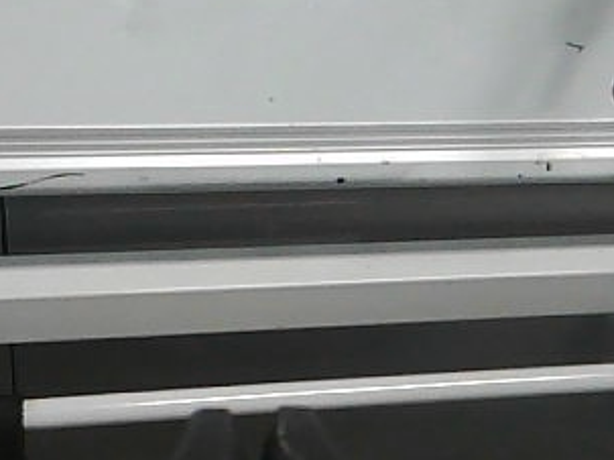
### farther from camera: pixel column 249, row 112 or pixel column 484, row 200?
Pixel column 484, row 200

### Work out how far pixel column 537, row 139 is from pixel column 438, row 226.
4.3 cm

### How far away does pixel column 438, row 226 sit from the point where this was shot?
32.2 cm

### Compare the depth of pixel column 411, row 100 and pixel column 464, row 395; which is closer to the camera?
Pixel column 411, row 100

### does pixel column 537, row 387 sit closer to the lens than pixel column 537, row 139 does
No

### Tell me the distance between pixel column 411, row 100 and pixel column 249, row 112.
4.7 cm

